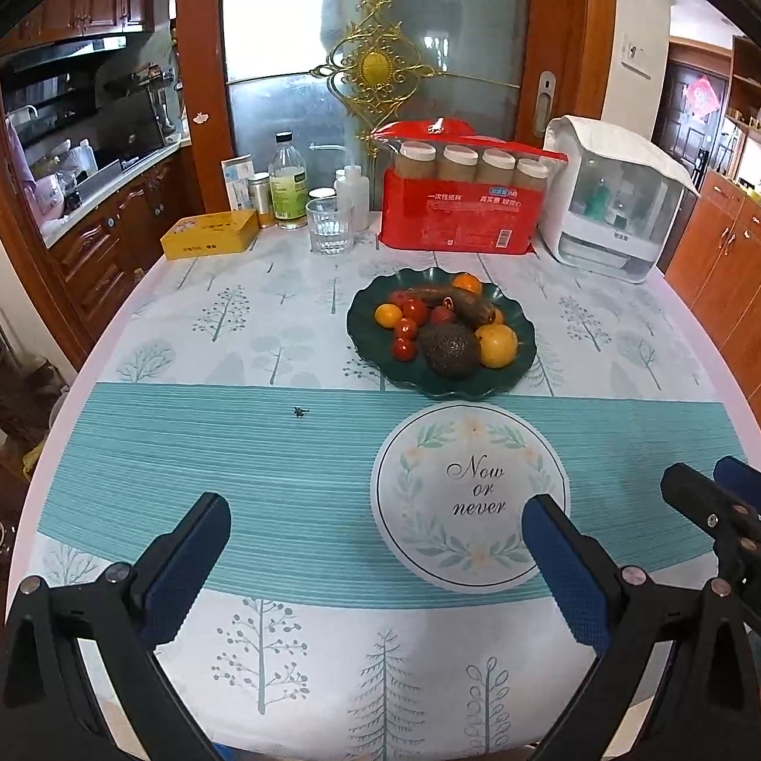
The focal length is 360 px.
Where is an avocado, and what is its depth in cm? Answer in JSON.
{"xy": [450, 347], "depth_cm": 37.4}
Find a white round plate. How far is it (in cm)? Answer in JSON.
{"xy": [456, 474], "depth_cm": 33.9}
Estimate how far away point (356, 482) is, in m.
0.334
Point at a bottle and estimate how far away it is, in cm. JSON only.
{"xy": [287, 167], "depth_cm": 56.4}
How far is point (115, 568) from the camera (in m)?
0.065
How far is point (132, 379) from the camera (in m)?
0.409
